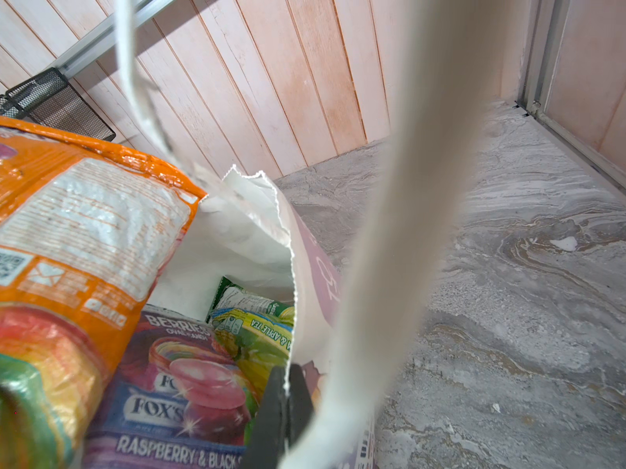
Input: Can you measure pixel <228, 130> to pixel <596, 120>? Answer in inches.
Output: About 23.8 in.
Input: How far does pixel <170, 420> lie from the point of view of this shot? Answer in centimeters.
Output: About 11.2 cm.
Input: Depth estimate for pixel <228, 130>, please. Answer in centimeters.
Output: About 55.6 cm.
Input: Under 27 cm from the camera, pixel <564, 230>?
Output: No.
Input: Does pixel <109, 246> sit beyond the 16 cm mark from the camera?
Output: No.
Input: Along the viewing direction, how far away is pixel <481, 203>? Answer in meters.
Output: About 0.401 m.
